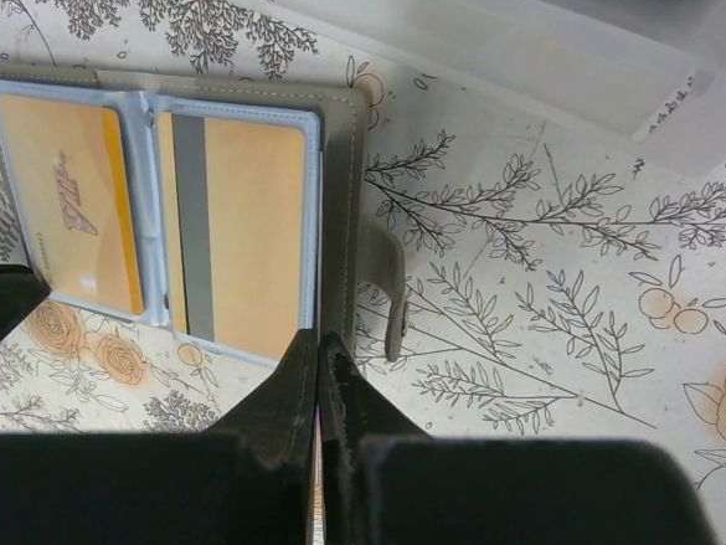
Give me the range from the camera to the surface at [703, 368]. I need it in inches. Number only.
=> 6.5
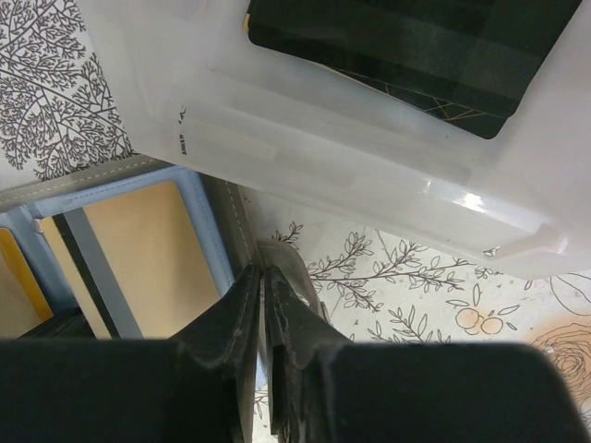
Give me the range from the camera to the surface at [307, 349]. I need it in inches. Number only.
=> 2.9
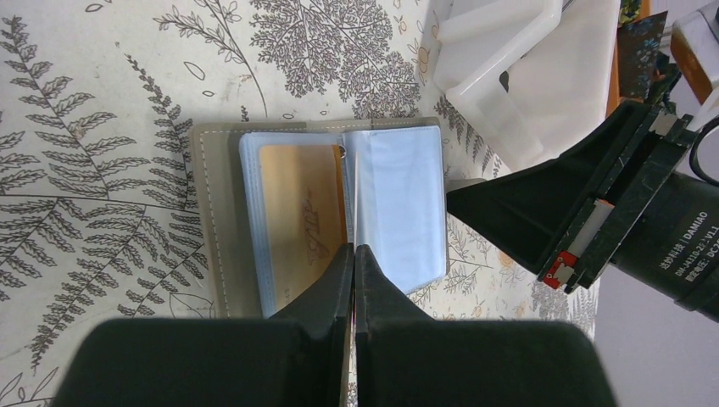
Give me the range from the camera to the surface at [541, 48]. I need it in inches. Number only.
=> 12.2
